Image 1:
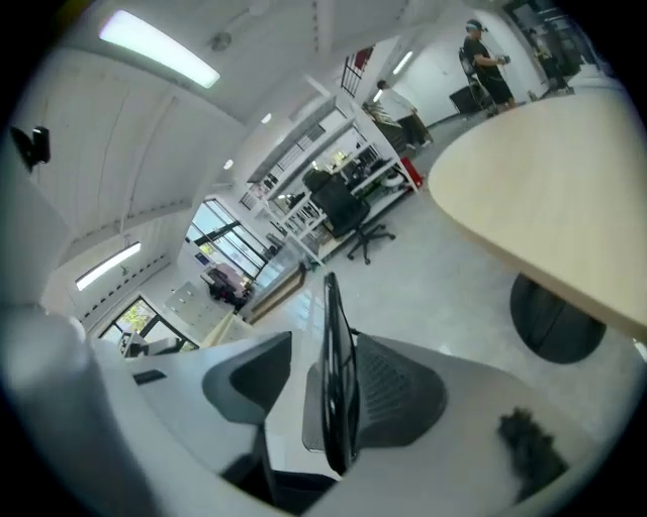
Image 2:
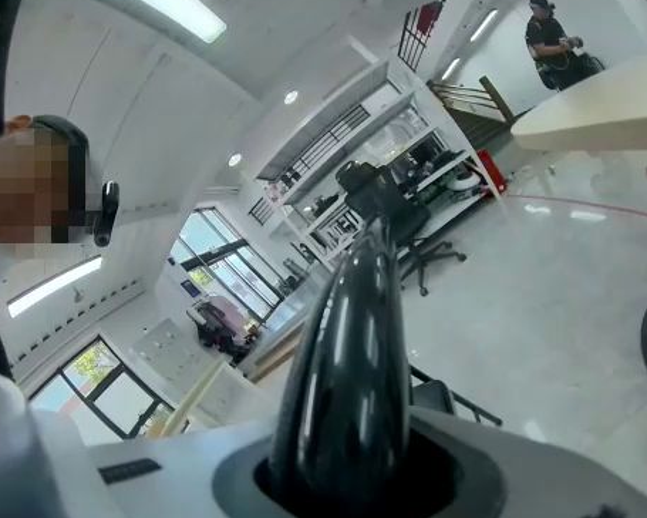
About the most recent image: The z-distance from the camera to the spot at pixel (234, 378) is 1.47 m.
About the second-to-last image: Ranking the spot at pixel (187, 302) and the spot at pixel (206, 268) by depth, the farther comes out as the spot at pixel (206, 268).
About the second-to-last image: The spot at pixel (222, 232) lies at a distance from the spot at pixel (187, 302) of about 4.04 m.
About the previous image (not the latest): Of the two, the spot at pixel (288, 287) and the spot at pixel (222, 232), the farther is the spot at pixel (222, 232).
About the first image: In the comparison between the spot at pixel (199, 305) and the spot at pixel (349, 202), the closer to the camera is the spot at pixel (349, 202).
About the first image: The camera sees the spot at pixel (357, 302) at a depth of 1.38 m.
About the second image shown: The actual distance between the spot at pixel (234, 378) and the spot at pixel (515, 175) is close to 3.52 m.
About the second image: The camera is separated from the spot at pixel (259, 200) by 8.83 m.
